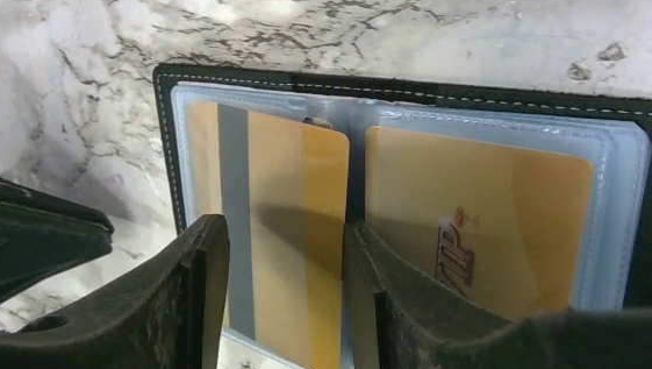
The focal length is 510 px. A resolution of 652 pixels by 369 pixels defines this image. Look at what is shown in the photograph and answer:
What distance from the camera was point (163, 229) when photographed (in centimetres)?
20.8

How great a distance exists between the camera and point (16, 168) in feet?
0.84

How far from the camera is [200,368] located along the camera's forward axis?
11.3 centimetres

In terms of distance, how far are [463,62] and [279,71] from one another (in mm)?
56

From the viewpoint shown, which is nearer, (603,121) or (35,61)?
(603,121)

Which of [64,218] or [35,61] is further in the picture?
[35,61]

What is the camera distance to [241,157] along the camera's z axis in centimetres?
16.2

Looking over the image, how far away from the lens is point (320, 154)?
145 mm

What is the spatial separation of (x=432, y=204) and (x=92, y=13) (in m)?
0.15

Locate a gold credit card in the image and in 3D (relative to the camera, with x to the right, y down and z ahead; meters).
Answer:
[300,171], at (-0.008, -0.004, 0.151)

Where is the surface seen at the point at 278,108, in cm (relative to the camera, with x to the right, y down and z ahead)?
(-1.5, -2.3, 15.4)

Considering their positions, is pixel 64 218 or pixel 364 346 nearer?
pixel 364 346

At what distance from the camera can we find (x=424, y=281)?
95 millimetres

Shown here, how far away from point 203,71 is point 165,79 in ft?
0.06

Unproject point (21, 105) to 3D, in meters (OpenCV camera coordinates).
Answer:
(-0.147, -0.038, 0.233)

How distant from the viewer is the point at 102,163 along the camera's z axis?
215 millimetres

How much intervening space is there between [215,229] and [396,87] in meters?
0.06

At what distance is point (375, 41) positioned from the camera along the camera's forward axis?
0.13 metres
